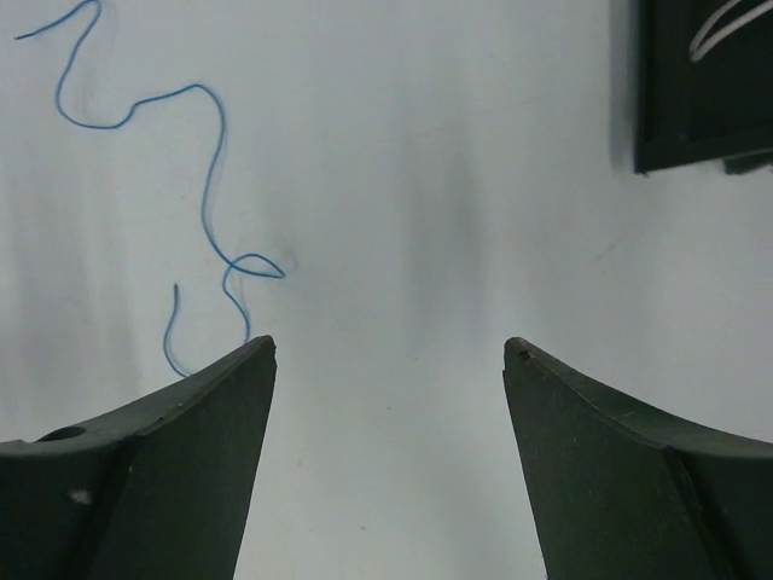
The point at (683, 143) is 4.5cm above the table.
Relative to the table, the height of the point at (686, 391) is 0.0cm.
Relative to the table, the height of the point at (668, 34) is 3.6cm.
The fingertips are 15.7cm off the table.
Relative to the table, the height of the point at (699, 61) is 4.3cm.
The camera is 30.1cm above the table.
